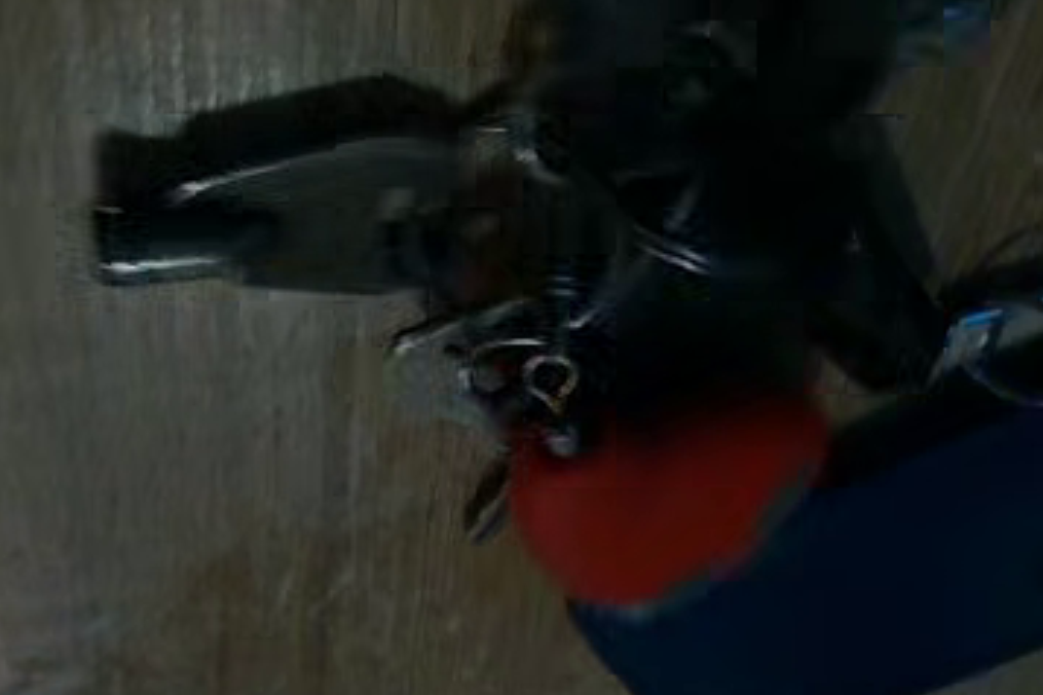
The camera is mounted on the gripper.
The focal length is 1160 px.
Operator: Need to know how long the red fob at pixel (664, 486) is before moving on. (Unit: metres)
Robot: 0.037 m
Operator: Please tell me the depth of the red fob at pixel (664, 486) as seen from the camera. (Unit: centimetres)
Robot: 13.5 cm
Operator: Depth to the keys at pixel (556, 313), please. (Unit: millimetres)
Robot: 127 mm
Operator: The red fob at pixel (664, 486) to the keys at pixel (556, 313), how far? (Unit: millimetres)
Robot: 25 mm
